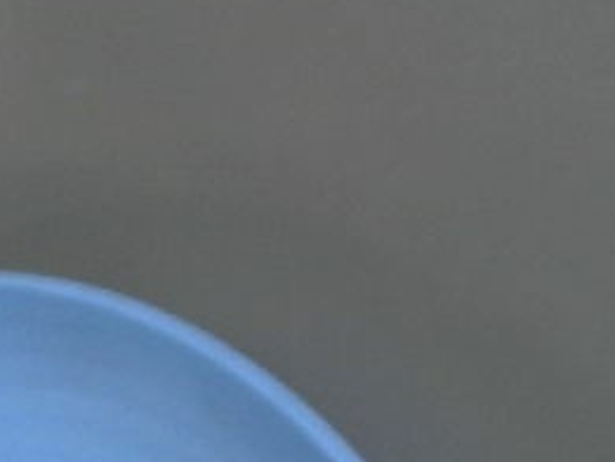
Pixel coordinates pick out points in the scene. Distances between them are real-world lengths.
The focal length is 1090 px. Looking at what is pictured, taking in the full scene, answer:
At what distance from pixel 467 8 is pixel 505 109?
24 mm

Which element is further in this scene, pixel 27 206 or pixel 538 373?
pixel 27 206

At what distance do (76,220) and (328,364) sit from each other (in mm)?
71

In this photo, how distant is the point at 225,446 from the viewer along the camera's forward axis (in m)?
0.254

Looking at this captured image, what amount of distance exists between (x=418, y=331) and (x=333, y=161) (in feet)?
0.141

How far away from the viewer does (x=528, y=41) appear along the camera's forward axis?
0.785 ft

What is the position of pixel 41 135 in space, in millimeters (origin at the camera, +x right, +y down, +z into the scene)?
(-66, -24, 268)

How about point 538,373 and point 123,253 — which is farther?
point 123,253

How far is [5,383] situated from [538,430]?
0.127 metres

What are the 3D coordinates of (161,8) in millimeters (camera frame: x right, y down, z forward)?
(-35, -54, 260)

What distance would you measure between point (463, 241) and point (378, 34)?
51 mm

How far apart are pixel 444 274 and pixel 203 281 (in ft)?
0.187

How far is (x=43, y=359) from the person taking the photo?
262 millimetres

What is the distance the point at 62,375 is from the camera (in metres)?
0.263

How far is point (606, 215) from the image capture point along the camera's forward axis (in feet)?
0.778

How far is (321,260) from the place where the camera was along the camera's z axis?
0.253 meters

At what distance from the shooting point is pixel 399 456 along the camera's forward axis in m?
0.250

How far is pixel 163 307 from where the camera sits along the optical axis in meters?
0.262

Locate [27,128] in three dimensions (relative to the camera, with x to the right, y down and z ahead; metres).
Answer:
(-0.070, -0.026, 0.269)

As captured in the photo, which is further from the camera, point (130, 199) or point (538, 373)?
point (130, 199)

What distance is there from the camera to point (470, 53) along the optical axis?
24.3 cm
